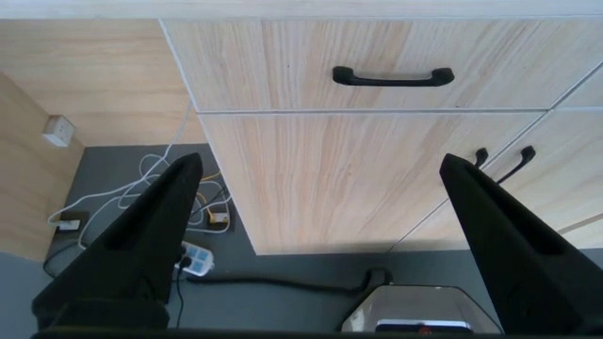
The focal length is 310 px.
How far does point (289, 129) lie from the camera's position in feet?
1.366

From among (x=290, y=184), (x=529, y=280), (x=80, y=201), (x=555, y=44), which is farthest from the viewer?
(x=80, y=201)

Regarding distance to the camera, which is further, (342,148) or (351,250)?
(351,250)

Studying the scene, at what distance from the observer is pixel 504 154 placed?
0.502 metres

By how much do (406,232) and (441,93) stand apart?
55.0 cm

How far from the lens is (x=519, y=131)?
44.4 cm

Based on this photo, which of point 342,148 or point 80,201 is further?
point 80,201

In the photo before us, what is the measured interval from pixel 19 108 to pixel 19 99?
0.089 ft

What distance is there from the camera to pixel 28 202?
0.933m

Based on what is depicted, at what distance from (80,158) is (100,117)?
210 mm

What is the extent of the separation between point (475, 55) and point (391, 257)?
33.04 inches

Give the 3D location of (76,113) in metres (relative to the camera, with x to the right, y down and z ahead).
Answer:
(-0.719, -0.186, 1.008)

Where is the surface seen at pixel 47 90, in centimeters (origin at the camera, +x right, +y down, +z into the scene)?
(-74.3, -23.6, 92.4)

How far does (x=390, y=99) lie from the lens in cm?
37.3

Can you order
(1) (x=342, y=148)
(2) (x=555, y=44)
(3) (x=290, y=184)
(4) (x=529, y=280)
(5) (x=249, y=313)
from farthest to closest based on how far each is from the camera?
(5) (x=249, y=313), (3) (x=290, y=184), (1) (x=342, y=148), (2) (x=555, y=44), (4) (x=529, y=280)

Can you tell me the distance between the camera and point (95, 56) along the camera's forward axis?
82.9cm

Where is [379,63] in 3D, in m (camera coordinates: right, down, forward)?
(0.081, -0.112, 0.325)

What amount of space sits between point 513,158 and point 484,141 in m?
0.090

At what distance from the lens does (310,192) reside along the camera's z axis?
589 millimetres

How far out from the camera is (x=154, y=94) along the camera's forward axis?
0.952 metres

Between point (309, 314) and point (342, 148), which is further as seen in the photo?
point (309, 314)

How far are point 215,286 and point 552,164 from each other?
90.2 cm

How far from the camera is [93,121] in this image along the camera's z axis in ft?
3.420
